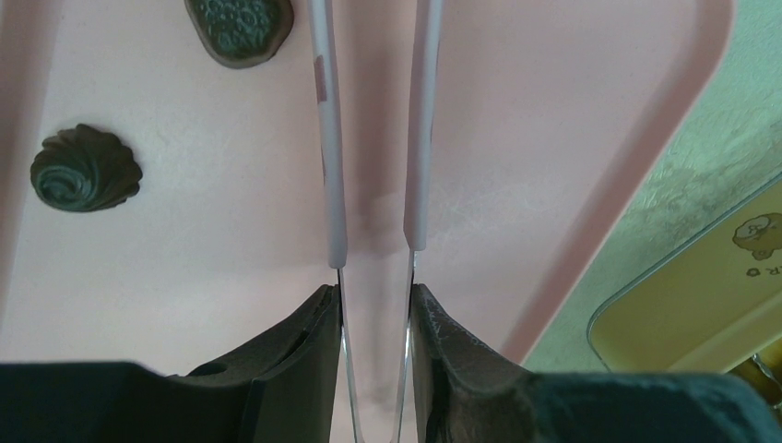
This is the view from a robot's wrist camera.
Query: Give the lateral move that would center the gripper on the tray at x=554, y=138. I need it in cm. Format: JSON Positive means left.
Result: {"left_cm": -7.3}
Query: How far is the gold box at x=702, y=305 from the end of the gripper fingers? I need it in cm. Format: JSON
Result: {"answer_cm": 14.5}
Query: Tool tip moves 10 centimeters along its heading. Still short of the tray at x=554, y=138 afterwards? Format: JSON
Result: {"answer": false}
